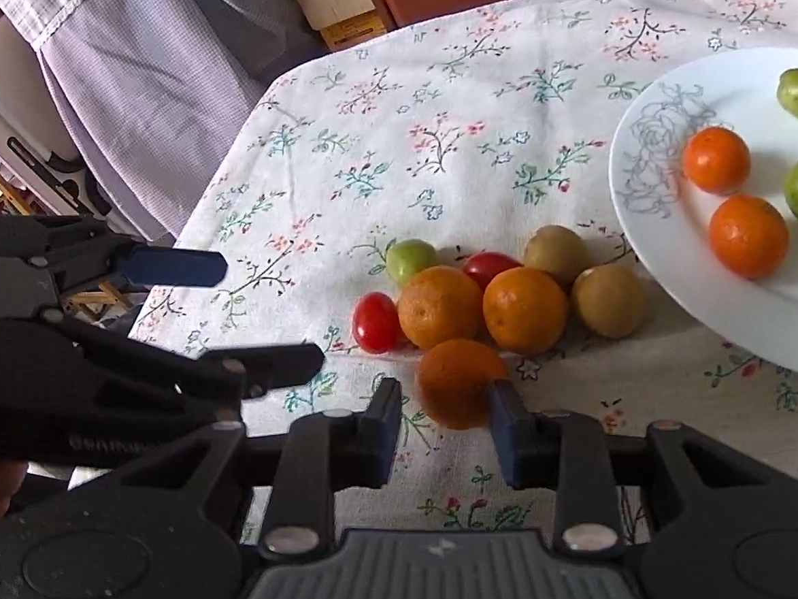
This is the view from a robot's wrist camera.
- the brown round fruit at (607, 295) physical width (meters): 0.028
- the brown round fruit at (607, 295)-the floral cloth at (464, 132) closer to camera: brown round fruit
- the orange at (747, 230) camera range (meters): 0.159
